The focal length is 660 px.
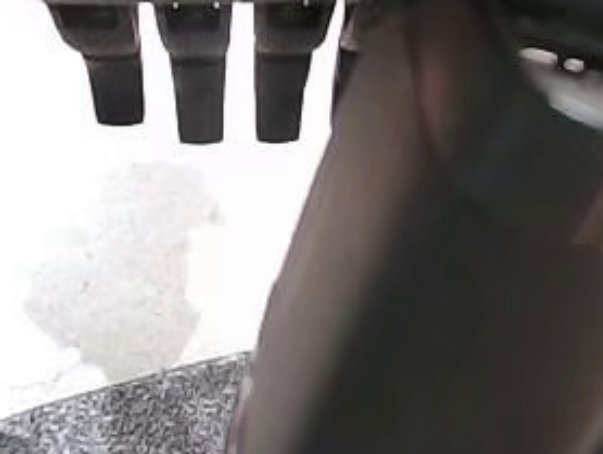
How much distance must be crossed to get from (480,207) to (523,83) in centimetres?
1.2

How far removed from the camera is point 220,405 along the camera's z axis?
0.563 meters

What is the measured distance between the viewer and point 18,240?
1.793 ft

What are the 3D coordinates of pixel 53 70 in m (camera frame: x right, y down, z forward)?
(-0.234, -0.144, 0.590)

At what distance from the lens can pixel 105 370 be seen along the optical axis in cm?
54.5

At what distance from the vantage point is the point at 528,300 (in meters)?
0.065

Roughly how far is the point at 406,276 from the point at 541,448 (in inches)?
1.04

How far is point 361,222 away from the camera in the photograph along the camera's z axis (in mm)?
71

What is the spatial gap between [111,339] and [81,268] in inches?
2.60

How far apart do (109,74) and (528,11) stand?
0.375 ft

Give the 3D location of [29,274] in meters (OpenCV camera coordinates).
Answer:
(-0.230, 0.042, 0.543)

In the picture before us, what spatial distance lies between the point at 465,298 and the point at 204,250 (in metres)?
0.537

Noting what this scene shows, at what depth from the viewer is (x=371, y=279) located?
71 mm

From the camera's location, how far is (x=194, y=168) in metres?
0.608

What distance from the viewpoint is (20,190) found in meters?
0.557

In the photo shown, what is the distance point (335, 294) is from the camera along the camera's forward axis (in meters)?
0.076

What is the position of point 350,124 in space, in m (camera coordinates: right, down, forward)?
(0.005, -0.011, 0.075)

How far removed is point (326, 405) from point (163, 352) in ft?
1.656
